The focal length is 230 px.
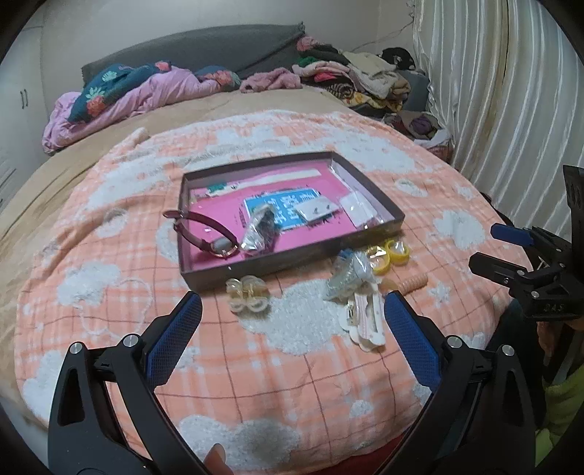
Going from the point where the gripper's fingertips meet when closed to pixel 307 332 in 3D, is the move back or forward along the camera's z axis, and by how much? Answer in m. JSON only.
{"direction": "forward", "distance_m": 0.086}

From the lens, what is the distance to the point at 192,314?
0.095 metres

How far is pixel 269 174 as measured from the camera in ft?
1.362

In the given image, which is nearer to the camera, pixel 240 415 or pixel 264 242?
pixel 240 415

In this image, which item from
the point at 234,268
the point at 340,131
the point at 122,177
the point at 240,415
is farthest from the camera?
the point at 340,131

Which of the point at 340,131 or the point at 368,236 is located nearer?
the point at 368,236

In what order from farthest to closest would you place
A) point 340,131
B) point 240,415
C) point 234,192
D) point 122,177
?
1. point 340,131
2. point 122,177
3. point 234,192
4. point 240,415

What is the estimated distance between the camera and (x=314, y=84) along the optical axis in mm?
1482

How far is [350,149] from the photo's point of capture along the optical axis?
0.544 m

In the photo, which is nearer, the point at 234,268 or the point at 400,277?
the point at 234,268

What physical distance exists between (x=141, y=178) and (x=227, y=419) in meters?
0.489

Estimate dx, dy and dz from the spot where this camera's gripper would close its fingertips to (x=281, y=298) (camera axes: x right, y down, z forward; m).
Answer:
(-0.010, 0.039, 0.114)

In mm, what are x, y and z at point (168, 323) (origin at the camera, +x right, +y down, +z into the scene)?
(-51, 38, 78)

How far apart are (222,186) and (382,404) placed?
0.407m

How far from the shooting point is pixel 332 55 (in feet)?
4.671

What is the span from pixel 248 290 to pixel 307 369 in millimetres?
99

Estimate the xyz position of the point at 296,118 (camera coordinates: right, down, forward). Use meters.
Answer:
(0.018, -0.410, 0.736)

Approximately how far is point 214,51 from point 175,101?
783 millimetres

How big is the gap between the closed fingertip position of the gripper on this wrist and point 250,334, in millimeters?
114

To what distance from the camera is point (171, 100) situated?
108.9 cm

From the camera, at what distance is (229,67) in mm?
1507

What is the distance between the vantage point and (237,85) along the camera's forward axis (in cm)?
128.2

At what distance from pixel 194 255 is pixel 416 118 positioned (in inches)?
67.88

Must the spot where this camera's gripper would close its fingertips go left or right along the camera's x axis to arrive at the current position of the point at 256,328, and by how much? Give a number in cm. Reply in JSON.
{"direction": "left", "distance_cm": 3.6}

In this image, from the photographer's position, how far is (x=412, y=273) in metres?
0.271

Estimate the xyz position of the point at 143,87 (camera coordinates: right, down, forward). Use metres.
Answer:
(-0.929, -0.915, 0.965)

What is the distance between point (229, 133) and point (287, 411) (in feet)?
2.192
